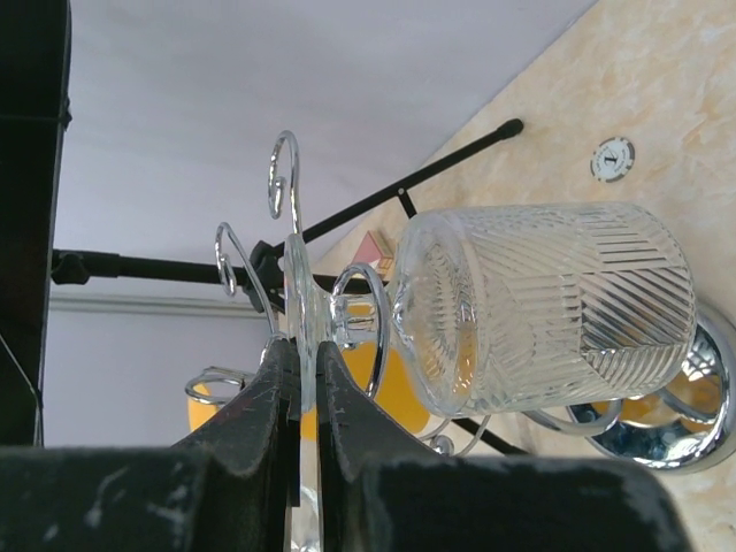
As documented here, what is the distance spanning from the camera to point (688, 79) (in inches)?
16.48

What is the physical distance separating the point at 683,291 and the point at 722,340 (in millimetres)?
280

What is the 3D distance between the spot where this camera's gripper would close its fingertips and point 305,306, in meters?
0.013

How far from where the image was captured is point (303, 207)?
783 millimetres

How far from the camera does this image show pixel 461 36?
0.515m

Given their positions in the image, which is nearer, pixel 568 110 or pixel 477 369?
pixel 477 369

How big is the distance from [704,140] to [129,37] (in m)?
0.503

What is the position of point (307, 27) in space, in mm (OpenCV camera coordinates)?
(-59, -241, 478)

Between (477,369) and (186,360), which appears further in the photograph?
(186,360)

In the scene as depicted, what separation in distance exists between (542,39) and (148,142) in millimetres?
461

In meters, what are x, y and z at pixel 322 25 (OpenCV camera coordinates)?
(-0.045, -0.242, 0.478)

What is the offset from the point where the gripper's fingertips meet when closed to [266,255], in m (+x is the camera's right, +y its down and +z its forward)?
(-0.078, -0.040, 0.313)

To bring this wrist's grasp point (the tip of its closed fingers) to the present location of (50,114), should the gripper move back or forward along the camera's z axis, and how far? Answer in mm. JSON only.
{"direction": "forward", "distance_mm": 149}

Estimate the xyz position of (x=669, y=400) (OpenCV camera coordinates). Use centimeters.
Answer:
(22.7, 9.4, 39.4)

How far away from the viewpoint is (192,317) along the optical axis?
1.081 meters

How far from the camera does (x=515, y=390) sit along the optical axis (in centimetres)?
14.1

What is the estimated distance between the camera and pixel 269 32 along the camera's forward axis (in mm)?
476

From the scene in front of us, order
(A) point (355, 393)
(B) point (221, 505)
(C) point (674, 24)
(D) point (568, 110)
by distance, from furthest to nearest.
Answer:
(D) point (568, 110) → (C) point (674, 24) → (A) point (355, 393) → (B) point (221, 505)

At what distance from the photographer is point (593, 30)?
1.625ft

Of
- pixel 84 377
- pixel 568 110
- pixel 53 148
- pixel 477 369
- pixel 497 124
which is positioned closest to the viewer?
pixel 477 369

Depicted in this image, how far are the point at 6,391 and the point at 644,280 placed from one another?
0.457m

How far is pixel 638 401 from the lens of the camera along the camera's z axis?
0.413 meters

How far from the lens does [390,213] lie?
764 millimetres

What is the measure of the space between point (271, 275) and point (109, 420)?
2.238 feet

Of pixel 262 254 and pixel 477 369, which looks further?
pixel 262 254

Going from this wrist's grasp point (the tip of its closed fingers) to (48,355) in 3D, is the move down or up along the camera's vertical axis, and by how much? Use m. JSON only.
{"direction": "down", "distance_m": 0.134}

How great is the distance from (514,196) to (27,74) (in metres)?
0.463
